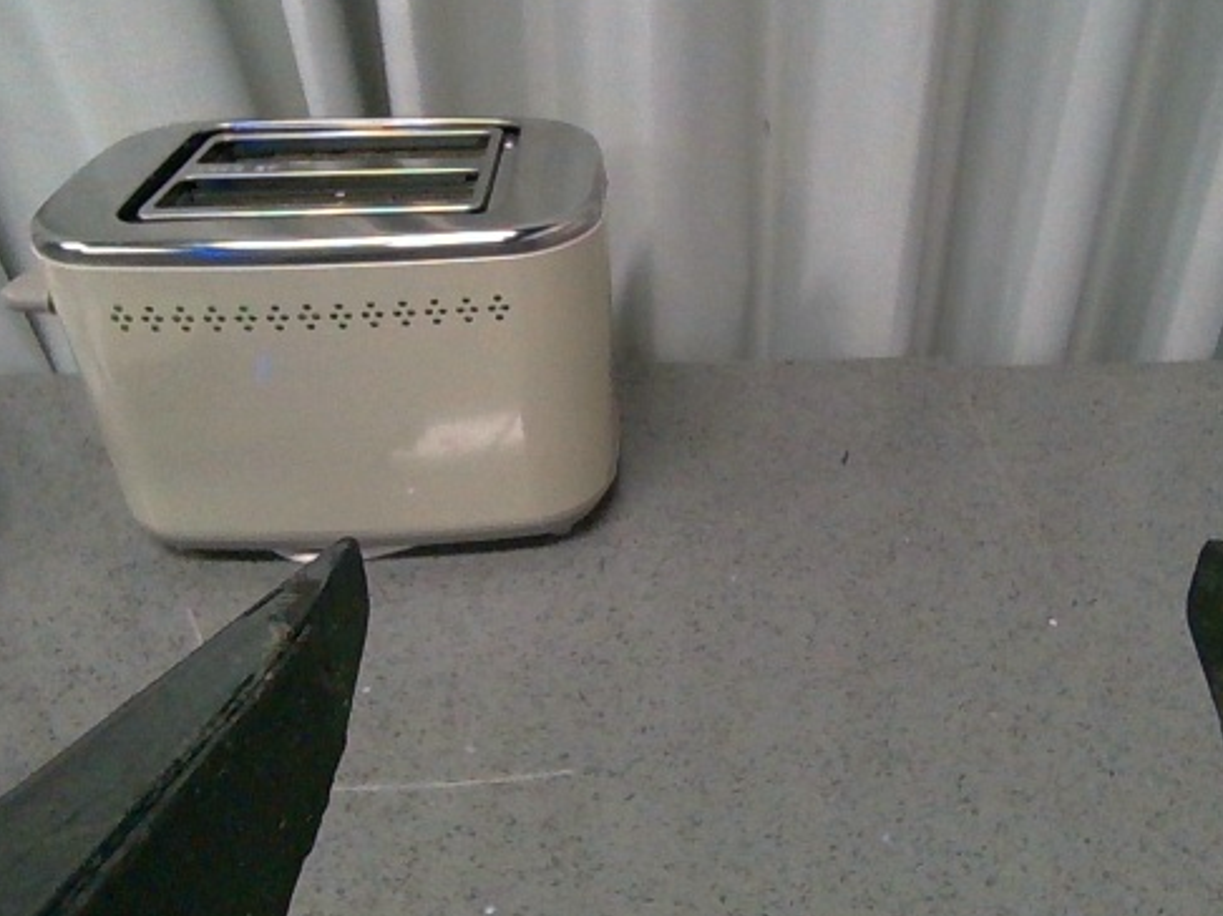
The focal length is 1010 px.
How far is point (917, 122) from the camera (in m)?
0.590
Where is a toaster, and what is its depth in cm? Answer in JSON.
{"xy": [340, 323], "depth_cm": 42.9}
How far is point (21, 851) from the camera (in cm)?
6.1
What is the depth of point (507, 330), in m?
0.440
